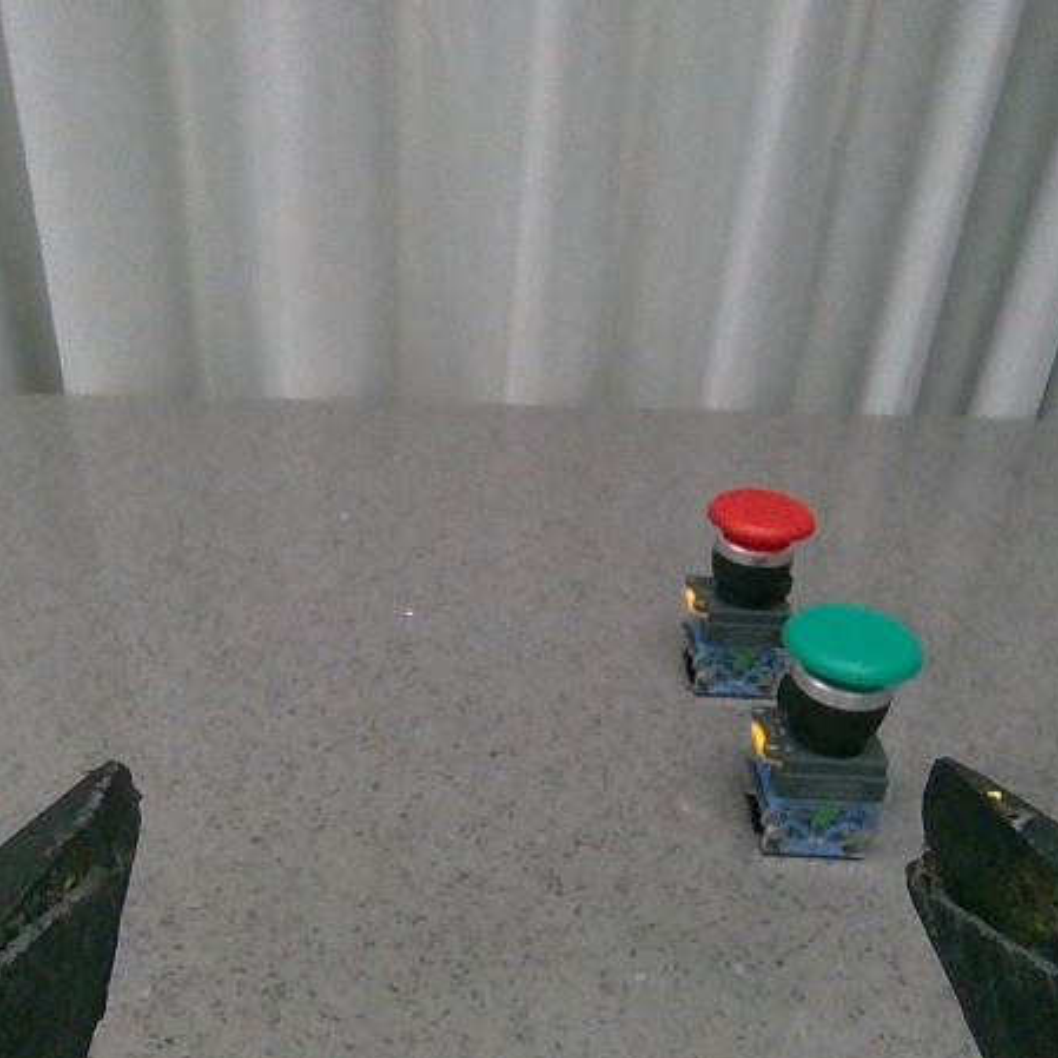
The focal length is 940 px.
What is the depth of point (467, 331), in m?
0.657
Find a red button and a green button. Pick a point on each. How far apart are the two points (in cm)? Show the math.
Red button: pixel (764, 519), depth ≈ 33.5 cm
Green button: pixel (851, 646), depth ≈ 26.5 cm
Difference across the image ≈ 4.0 cm
Depth difference = 33.5 - 26.5 = 7.0 cm
Distance = sqrt(difference across the image^2 + depth difference^2) = sqrt(4.0^2 + 7.0^2) = 8.1 cm
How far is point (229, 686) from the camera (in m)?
0.364
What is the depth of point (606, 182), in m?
0.600
